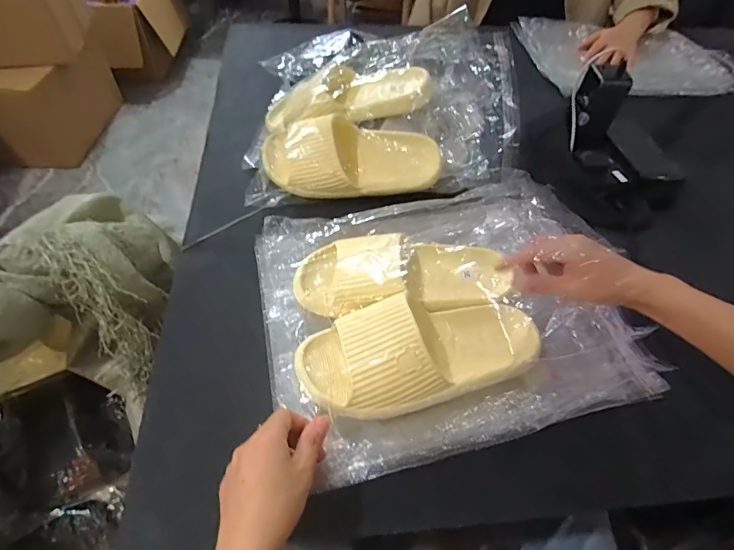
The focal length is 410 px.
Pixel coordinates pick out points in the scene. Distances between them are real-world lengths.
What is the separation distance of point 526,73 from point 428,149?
0.500 m

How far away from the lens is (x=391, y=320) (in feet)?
1.299

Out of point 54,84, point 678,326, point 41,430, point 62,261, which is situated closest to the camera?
point 678,326

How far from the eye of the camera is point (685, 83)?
86.8cm

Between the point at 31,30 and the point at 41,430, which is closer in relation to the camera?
the point at 41,430

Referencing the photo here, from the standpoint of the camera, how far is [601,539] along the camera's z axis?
61.0cm

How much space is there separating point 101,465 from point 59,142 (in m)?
2.099

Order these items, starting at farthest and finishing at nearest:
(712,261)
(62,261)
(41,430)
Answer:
(712,261)
(41,430)
(62,261)

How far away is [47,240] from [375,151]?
1.346 ft

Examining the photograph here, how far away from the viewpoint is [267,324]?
457 millimetres

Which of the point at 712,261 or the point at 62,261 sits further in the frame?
the point at 712,261

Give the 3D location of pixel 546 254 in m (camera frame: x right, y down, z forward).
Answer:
(0.185, -0.021, 0.423)

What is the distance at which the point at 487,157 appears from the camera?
1.837 feet

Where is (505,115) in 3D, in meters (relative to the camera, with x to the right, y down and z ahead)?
(0.190, -0.220, 0.564)

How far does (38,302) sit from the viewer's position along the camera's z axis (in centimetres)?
44.1

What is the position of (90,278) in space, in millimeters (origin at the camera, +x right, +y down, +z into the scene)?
(-293, 4, 434)

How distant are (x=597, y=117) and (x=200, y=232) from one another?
603 millimetres

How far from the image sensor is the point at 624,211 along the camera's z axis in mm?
595

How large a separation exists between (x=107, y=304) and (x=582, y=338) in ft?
1.708

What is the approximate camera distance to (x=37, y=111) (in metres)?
1.912

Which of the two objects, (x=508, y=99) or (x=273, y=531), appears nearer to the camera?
(x=273, y=531)

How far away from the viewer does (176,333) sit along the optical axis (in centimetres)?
45.6

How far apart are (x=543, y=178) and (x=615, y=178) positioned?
0.105m
